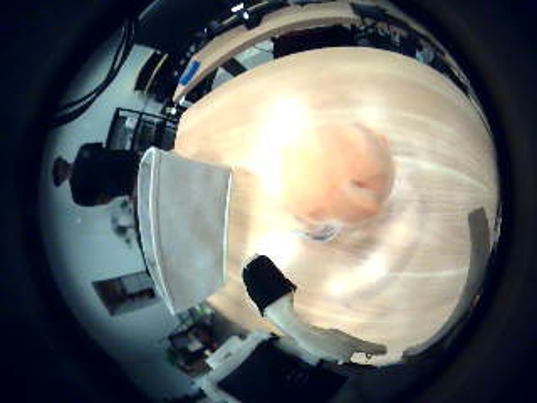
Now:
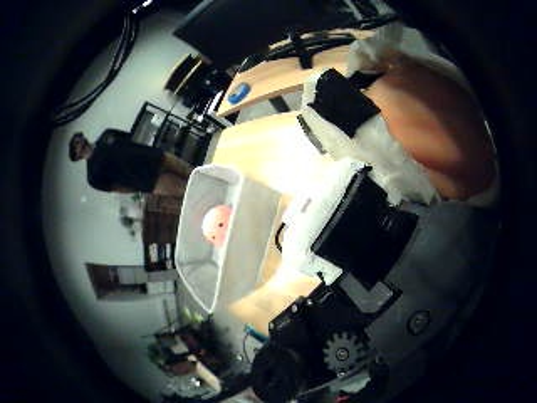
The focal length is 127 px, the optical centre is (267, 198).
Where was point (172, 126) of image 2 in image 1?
[146, 125]
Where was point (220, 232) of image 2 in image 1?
hidden
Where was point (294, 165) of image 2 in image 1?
[243, 130]
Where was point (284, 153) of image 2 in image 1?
[233, 120]
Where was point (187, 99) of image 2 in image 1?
[158, 95]
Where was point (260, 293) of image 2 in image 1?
[232, 288]
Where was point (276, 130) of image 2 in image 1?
[225, 97]
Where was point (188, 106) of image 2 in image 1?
[161, 101]
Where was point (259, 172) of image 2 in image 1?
[210, 149]
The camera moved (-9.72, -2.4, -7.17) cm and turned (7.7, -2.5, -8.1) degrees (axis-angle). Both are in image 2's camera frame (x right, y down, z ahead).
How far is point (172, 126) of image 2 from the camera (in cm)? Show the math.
Match in image 1: (146, 125)
Lens distortion: too large to triangulate
Depth by eye ~ 177.9 cm
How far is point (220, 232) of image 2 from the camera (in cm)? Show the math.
Match in image 1: hidden, so can't triangulate
Depth by eye ~ 34.0 cm
